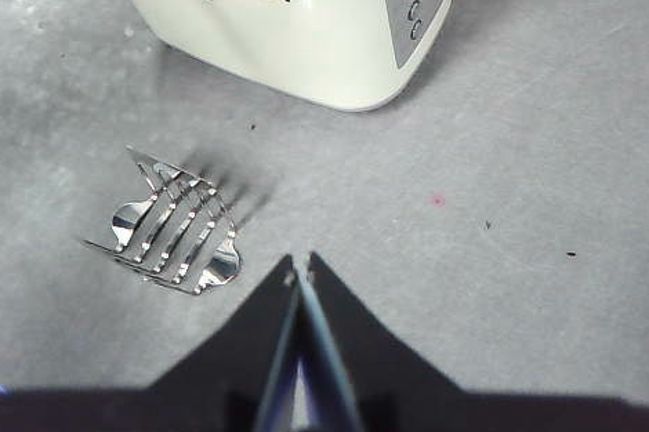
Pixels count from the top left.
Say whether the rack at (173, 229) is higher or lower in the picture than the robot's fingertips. The rack at (173, 229) is higher in the picture.
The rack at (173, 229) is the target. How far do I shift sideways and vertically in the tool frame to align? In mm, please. You'd move 97 millimetres left and 154 millimetres down.
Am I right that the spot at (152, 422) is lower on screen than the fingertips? Yes.
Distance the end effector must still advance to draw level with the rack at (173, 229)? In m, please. I'd say 0.311 metres.
